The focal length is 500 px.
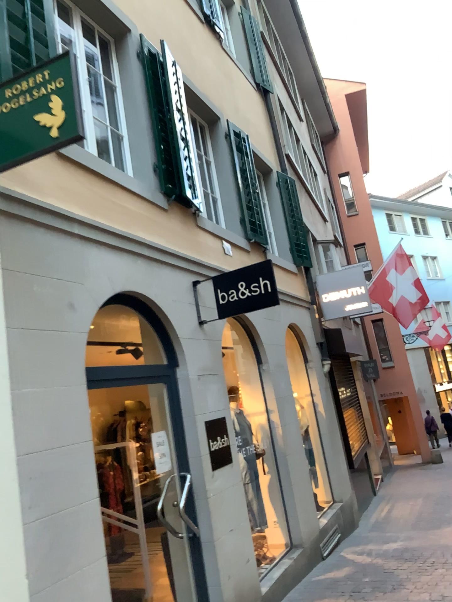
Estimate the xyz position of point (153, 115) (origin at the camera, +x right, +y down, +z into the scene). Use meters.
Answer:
(-0.68, -1.69, 4.75)

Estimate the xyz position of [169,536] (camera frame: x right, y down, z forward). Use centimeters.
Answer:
(-46, 201, 420)

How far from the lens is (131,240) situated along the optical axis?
383 centimetres

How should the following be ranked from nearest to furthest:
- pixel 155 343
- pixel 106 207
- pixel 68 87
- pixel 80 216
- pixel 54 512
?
pixel 68 87 < pixel 54 512 < pixel 80 216 < pixel 106 207 < pixel 155 343

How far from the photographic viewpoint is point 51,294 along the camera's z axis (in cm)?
294

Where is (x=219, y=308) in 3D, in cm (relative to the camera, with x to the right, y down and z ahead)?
(-5, 12, 450)

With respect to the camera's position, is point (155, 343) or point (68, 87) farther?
point (155, 343)

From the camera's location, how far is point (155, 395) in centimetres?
430

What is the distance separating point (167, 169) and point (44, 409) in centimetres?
270

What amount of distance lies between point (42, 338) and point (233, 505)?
229cm

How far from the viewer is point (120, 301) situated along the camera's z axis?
370 cm

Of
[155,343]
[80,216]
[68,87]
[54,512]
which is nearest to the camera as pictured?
[68,87]

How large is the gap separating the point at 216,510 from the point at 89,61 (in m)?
4.00

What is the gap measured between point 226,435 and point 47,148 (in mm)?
2930

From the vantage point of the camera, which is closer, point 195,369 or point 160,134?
point 195,369

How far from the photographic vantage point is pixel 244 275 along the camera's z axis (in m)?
4.60

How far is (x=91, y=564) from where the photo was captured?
270 cm

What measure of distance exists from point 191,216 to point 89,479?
276 cm

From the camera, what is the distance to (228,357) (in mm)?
4934

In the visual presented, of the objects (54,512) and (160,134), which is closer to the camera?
(54,512)

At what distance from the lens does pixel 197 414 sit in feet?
13.8

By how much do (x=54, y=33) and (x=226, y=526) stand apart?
3.83 m

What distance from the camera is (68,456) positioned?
2746mm
